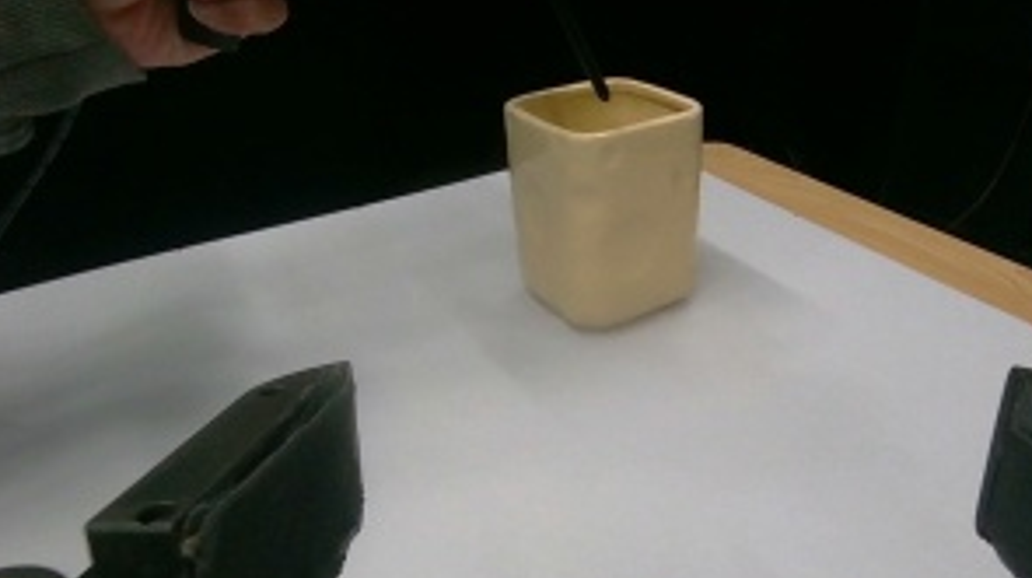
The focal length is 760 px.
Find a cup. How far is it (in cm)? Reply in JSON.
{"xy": [606, 197], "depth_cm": 36.3}
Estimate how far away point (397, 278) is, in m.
0.473
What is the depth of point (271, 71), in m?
0.951
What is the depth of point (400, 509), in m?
0.312
